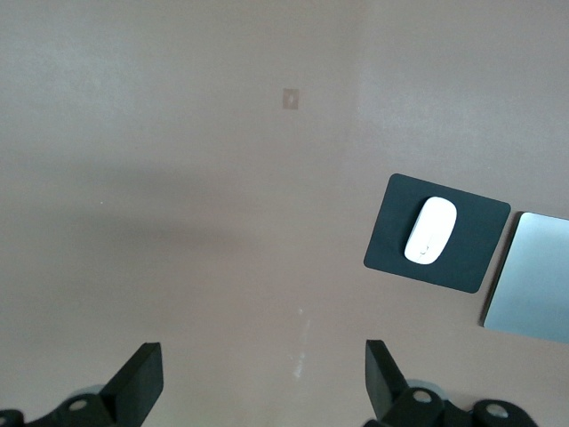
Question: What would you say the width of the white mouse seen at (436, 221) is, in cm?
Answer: About 5.8 cm.

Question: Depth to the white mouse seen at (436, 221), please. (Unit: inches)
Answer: About 21.2 in.

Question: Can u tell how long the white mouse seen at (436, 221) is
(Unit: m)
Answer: About 0.110 m.

